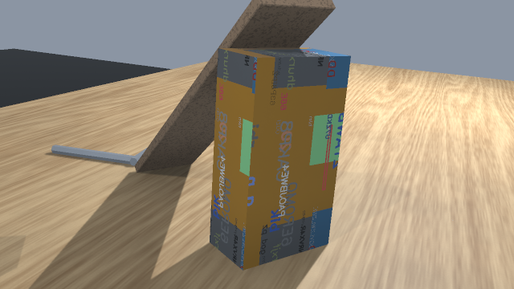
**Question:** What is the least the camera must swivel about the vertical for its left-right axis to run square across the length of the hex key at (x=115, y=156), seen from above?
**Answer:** 79°

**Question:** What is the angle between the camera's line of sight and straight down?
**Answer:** 73°

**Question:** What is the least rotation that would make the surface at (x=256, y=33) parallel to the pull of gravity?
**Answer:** 48°

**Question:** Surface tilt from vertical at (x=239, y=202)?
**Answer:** 0°

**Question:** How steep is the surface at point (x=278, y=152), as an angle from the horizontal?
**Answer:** 90°

